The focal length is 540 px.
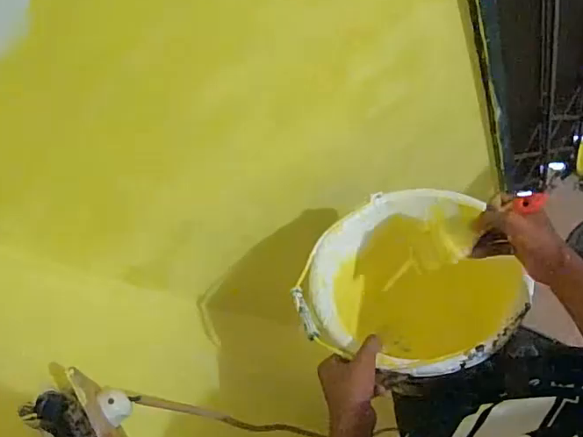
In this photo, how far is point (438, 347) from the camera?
812mm

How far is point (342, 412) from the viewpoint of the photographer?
0.527 meters

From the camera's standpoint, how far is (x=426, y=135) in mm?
970

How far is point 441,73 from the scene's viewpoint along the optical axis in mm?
826

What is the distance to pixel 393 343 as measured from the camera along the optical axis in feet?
2.677

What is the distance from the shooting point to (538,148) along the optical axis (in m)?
1.415

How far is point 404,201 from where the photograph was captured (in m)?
0.753

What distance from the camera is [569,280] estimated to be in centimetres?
52.4
